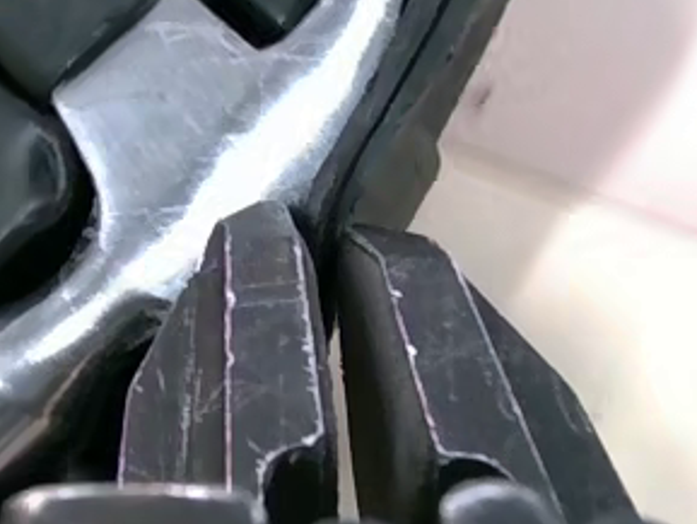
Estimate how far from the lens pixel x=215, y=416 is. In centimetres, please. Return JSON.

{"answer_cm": 6.8}

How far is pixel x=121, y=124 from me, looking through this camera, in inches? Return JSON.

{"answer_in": 4.4}

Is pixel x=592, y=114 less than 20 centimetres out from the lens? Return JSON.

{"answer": true}

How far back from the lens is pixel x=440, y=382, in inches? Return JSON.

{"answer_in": 2.8}

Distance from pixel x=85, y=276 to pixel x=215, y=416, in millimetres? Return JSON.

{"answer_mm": 47}

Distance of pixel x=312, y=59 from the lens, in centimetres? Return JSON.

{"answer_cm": 11.1}

